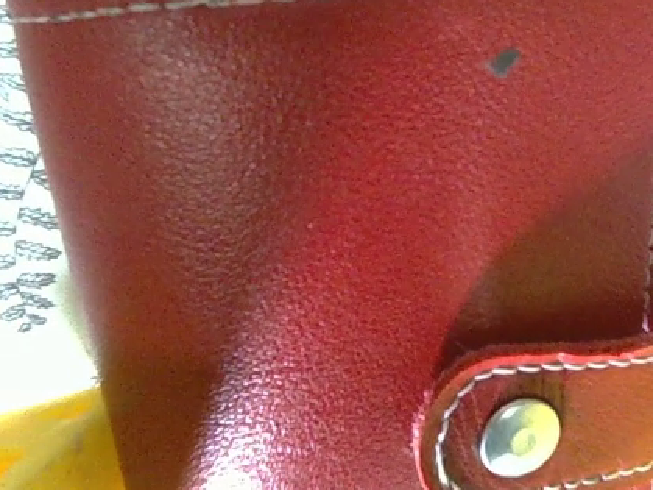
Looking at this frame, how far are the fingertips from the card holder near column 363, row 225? Around 4.2 centimeters to the card holder near column 363, row 225.
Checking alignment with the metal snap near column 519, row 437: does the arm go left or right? Right, I think.
